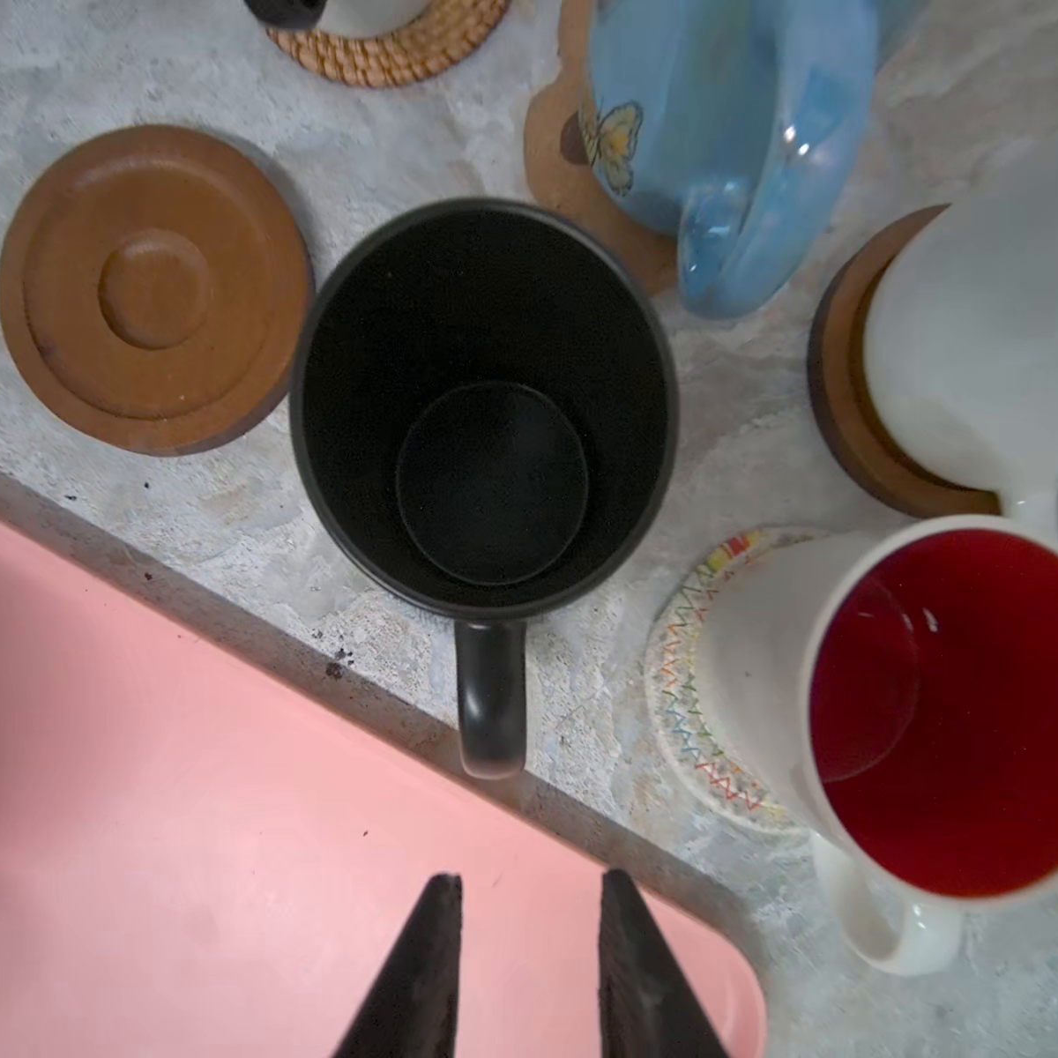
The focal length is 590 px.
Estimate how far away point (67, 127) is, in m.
0.226
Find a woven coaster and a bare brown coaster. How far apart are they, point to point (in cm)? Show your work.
Woven coaster: at (391, 60), depth ≈ 22.4 cm
Bare brown coaster: at (156, 277), depth ≈ 21.8 cm
Gap across the image ≈ 11.6 cm
Depth gap = 22.4 − 21.8 = 0.6 cm
Distance = √(gap across the image² + depth gap²) = √(11.6² + 0.6²) = 11.6 cm
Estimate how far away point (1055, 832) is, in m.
0.144
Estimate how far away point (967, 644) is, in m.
0.184
